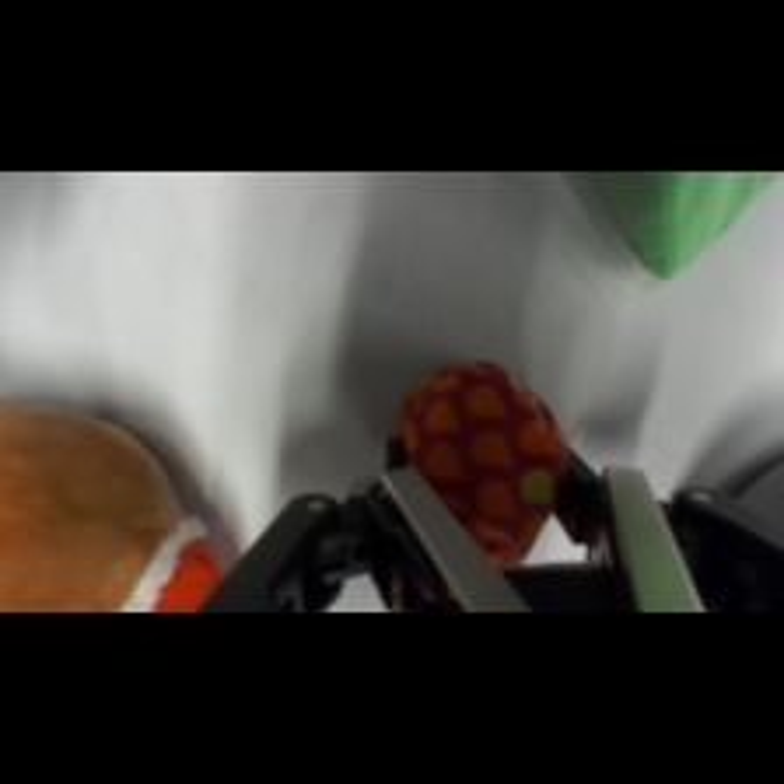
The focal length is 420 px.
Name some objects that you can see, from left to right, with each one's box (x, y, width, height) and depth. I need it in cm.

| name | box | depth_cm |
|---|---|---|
| brown plush toy | [0, 402, 220, 210] | 11.7 |
| green object | [588, 172, 192, 108] | 13.4 |

